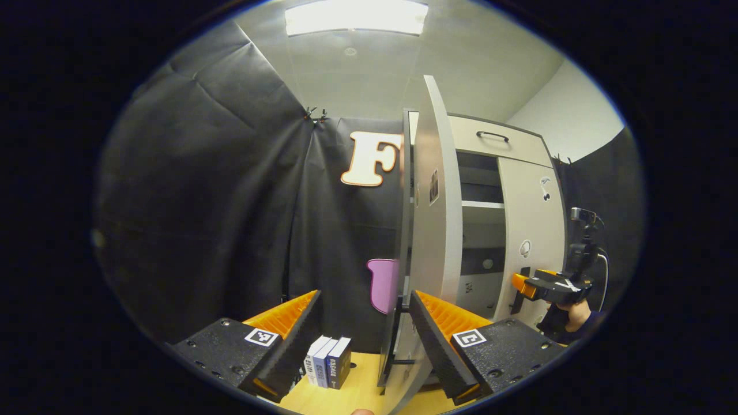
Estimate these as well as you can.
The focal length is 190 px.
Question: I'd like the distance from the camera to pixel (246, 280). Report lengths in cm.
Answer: Pixel (246, 280) sits about 38.6 cm away.

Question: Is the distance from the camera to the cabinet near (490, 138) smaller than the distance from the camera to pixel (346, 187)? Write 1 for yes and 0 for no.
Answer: 1

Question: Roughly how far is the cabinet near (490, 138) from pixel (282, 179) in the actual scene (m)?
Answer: Roughly 0.653 m.

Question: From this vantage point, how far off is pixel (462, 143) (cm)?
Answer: Close to 42.3 cm.

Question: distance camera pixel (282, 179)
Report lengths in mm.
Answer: Its depth is about 525 mm.

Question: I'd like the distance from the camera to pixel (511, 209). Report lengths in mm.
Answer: Roughly 348 mm from the viewpoint.

